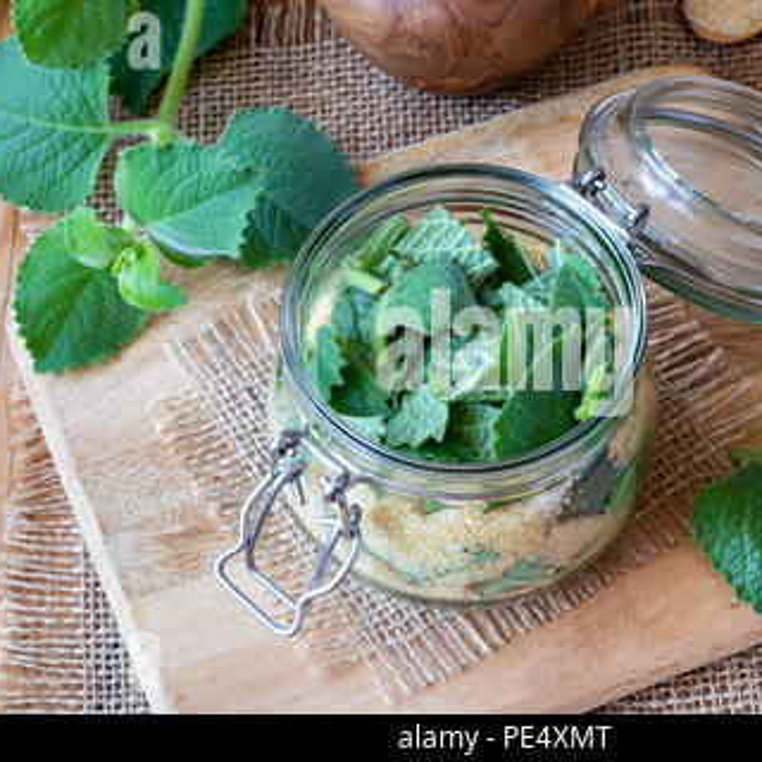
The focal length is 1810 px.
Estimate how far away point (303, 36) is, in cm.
62.7
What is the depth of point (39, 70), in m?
0.570
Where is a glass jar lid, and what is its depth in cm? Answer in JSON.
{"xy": [732, 198], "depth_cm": 56.9}
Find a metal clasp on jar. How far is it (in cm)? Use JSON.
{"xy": [258, 520], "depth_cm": 46.0}
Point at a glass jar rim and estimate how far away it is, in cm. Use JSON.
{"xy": [422, 465], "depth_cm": 44.2}
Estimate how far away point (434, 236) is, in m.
0.488
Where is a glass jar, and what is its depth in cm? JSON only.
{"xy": [617, 229], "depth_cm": 51.4}
